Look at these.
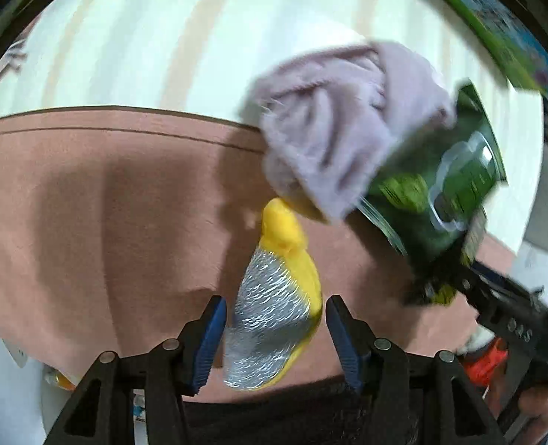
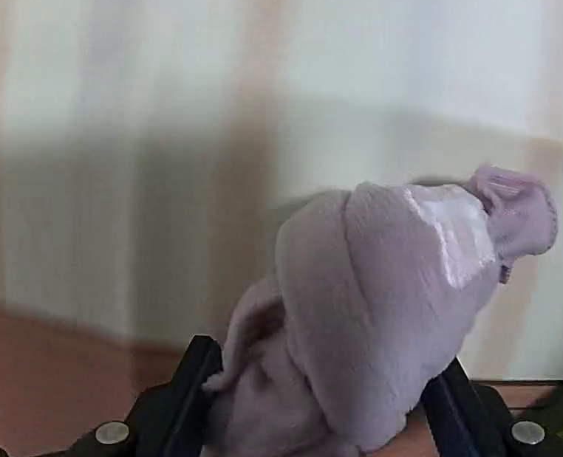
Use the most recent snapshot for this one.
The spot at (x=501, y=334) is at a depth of 0.12 m.
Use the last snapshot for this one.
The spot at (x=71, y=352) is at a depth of 0.14 m.
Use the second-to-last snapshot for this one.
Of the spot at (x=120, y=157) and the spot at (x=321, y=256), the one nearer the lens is the spot at (x=120, y=157).
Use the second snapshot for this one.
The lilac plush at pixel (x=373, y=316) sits 0.09 m from the camera.
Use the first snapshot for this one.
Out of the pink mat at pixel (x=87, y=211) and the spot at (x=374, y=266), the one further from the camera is the spot at (x=374, y=266).
